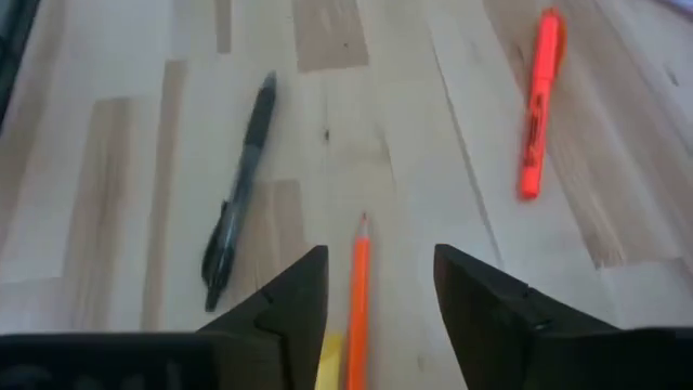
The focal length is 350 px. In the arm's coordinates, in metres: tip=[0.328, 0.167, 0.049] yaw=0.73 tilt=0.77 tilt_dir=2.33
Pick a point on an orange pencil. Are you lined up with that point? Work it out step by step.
Orange pencil: at (357, 293)
Spot straight below the gripper: (373, 289)
Gap right in the picture ≈ -0.008 m
Gap up in the picture ≈ -0.003 m
Picture right, in the arm's axes = (cos(yaw), sin(yaw)) = (cos(0.73), sin(0.73)) = (0.745, 0.667)
Picture up, in the arm's axes = (-sin(yaw), cos(yaw)) = (-0.667, 0.745)
Move = gap right × picture right + gap up × picture up = -0.008 × (0.745, 0.667) + (-0.003) × (-0.667, 0.745) = (-0.004, -0.008) m
Target = tip + move = (0.328, 0.167) + (-0.004, -0.008) = (0.324, 0.159) m
Length of the move = √((-0.004)² + (-0.008)²) = 0.009 m
Lined up (within 0.02 m)? 0.009 < 0.02, so yes
